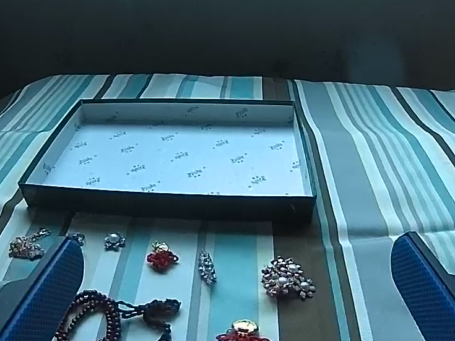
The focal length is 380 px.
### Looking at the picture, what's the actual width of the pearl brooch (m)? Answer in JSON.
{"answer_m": 0.041}

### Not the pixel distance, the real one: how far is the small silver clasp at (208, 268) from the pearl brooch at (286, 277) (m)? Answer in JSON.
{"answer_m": 0.071}

